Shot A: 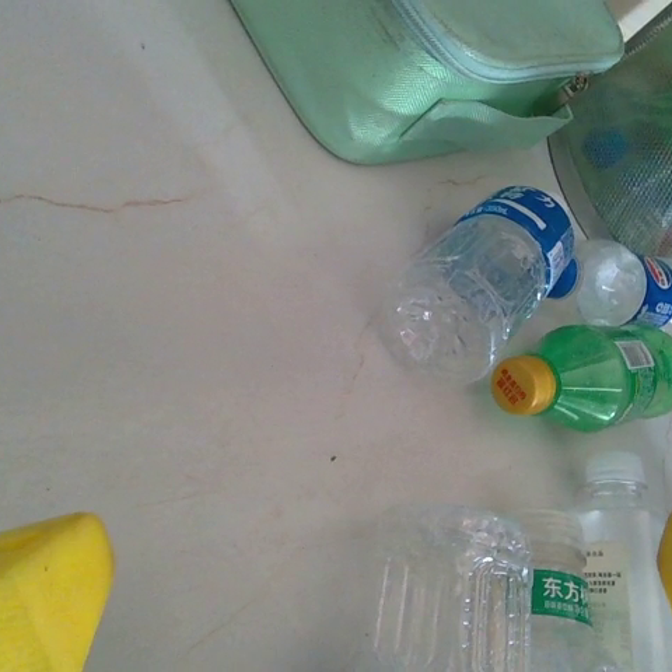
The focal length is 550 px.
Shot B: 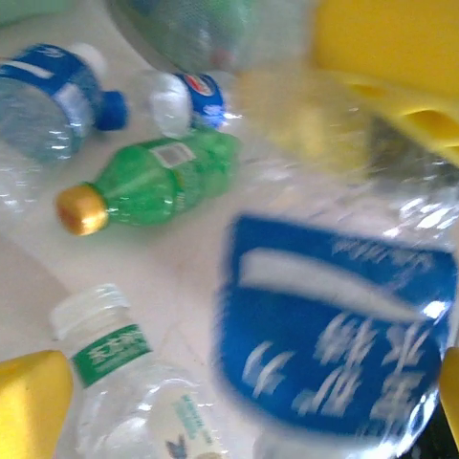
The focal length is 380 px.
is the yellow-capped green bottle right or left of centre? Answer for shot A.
right

